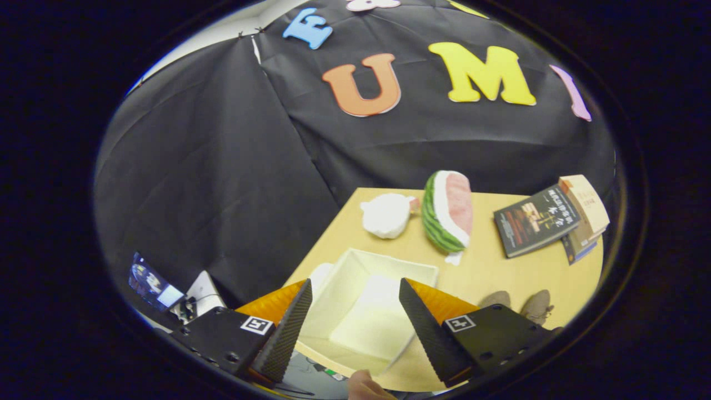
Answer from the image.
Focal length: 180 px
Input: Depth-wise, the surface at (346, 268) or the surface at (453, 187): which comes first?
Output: surface at (346, 268)
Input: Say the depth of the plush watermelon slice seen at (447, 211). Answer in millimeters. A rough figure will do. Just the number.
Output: 410
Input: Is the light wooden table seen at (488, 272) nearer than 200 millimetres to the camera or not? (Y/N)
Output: N
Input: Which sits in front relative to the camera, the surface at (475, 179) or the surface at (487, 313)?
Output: surface at (487, 313)
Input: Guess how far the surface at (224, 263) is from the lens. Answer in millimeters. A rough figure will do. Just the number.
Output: 701
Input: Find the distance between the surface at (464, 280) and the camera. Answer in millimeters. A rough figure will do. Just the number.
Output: 354
